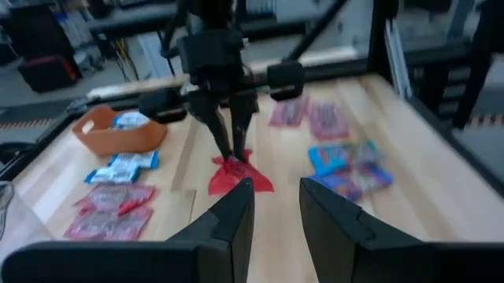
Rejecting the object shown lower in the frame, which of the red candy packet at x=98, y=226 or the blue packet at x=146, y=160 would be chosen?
The blue packet
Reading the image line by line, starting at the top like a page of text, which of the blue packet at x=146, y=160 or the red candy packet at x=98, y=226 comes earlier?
The blue packet
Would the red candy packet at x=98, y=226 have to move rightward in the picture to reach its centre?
Yes
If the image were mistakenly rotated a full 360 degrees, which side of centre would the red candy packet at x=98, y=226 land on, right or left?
Left
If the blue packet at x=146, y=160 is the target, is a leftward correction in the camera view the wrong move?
No
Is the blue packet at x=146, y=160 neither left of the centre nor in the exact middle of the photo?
No
